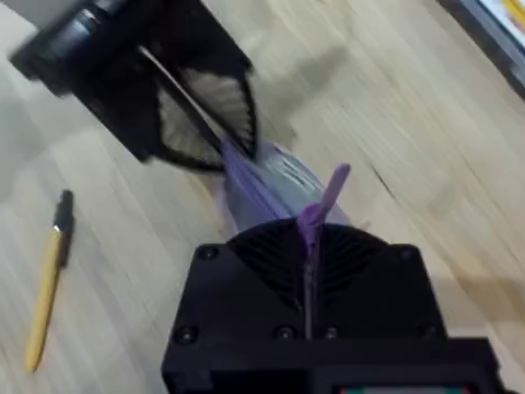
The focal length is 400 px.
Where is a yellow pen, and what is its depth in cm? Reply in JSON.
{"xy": [62, 228], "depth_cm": 34.2}
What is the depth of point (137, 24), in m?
0.207
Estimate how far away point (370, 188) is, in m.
0.331
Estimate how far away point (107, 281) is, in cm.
33.6
